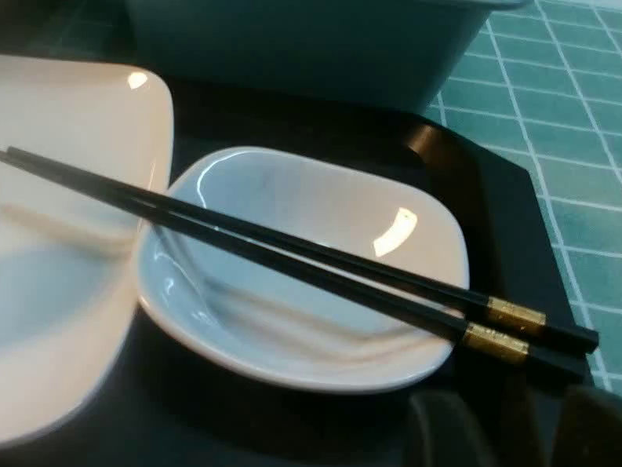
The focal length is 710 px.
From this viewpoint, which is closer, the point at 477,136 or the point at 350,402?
the point at 350,402

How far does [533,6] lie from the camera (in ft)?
1.976

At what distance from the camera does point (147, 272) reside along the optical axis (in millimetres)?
253

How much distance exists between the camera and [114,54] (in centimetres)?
43.6

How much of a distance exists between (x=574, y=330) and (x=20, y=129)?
26.0cm

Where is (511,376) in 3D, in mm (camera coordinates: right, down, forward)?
(69, 50, 252)

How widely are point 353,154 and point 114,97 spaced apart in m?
0.129

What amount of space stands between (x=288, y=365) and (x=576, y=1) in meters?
0.500

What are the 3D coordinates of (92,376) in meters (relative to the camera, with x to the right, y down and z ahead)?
(-0.068, 0.045, 0.217)

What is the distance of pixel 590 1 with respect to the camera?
0.633 meters

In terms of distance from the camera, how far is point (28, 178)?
1.034ft

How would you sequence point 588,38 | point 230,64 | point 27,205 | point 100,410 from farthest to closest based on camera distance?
point 588,38 → point 230,64 → point 27,205 → point 100,410

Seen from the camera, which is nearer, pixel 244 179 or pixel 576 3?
pixel 244 179

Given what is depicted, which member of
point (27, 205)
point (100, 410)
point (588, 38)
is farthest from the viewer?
point (588, 38)

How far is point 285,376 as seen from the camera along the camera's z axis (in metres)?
0.230

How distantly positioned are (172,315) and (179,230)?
44 mm

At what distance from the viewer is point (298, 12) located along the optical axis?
1.184ft

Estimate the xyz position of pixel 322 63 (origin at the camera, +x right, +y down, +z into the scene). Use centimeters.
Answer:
(0.6, -9.1, 38.8)

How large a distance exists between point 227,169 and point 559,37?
0.359 m

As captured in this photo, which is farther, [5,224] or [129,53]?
[129,53]

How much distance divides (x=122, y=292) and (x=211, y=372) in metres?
0.044

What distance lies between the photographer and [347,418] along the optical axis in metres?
0.256

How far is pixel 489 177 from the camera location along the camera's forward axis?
13.42 inches
